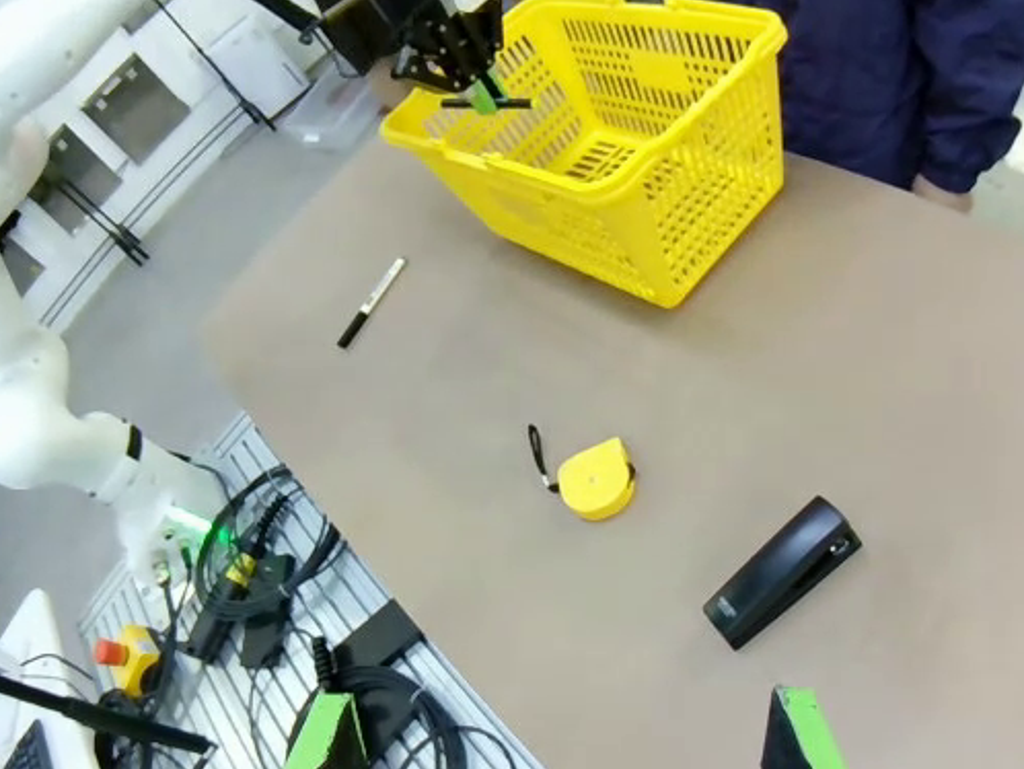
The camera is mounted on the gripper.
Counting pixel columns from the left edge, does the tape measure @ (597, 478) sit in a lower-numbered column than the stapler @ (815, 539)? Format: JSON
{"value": "yes"}

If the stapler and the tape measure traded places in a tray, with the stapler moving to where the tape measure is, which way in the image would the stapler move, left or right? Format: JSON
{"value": "left"}

